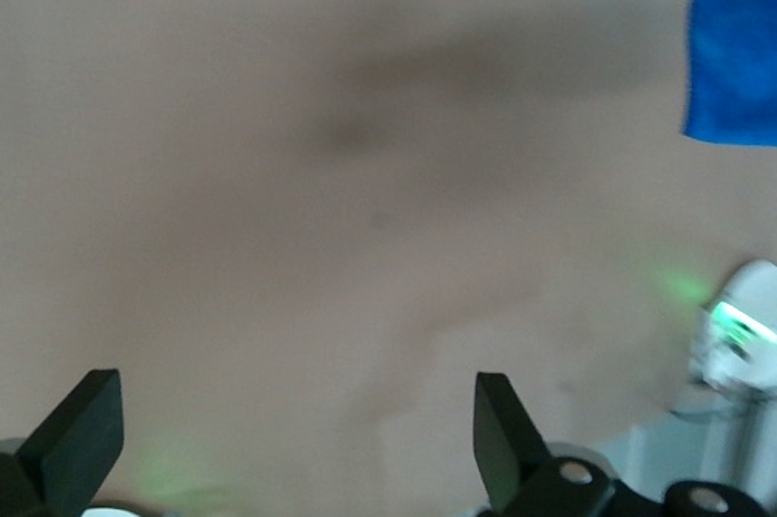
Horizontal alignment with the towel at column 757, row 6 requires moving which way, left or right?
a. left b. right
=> b. right
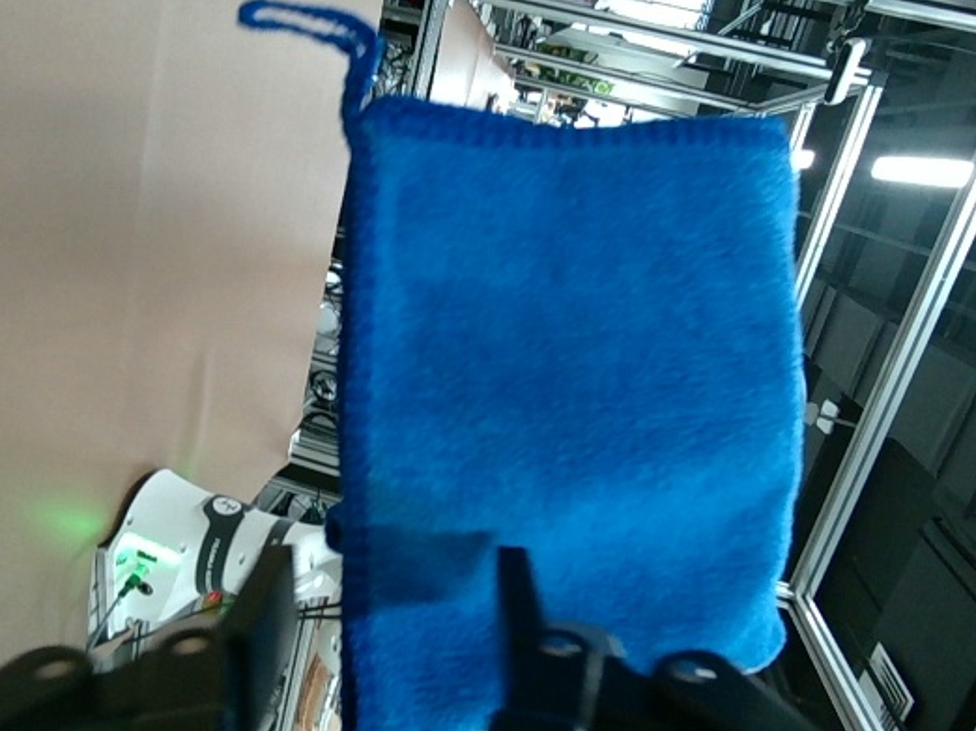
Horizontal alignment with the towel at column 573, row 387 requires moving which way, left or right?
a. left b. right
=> b. right
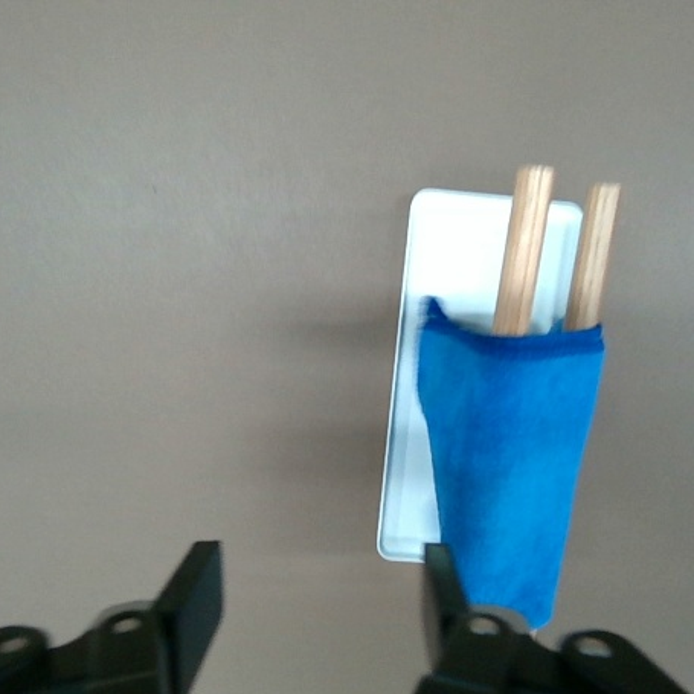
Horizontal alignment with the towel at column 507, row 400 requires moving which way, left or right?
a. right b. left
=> a. right
